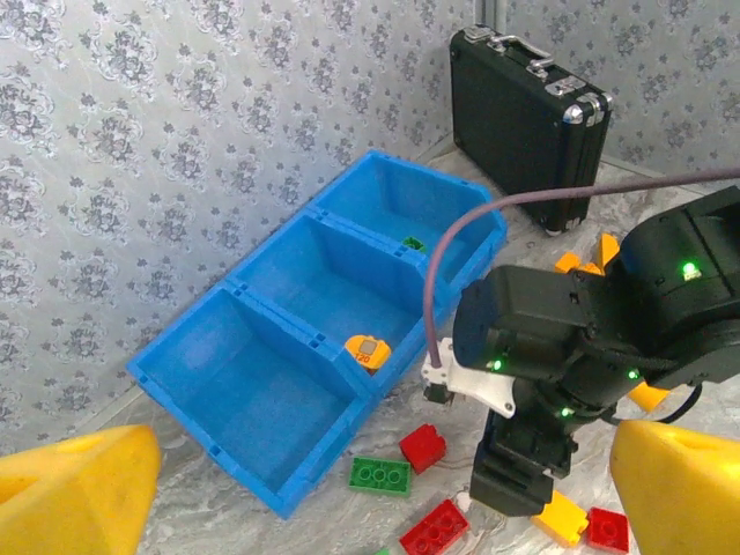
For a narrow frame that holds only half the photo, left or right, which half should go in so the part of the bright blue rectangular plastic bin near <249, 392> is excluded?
Right.

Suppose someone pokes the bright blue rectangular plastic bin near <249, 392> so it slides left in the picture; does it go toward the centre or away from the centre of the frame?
Away from the centre.

